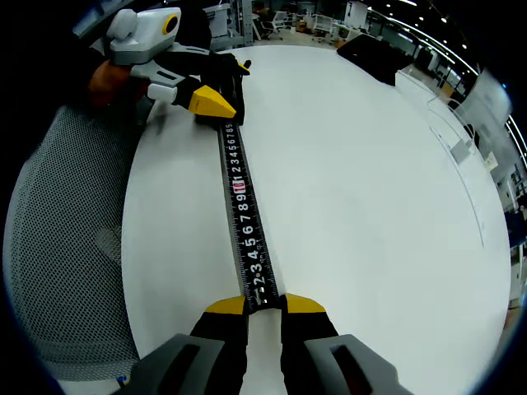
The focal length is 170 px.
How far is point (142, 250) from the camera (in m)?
0.134
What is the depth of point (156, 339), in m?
0.102
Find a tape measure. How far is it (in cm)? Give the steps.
Location: (249, 246)
Edges: (229, 219), (258, 212)
Size in pixels = √((258 - 229)² + (219 - 212)²) = 30 px
Real size ≈ 2.3 cm
Depth = focal length × real size / size in pixels = 170 × 2.3 / 30 = 13.0 cm
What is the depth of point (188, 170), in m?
0.167
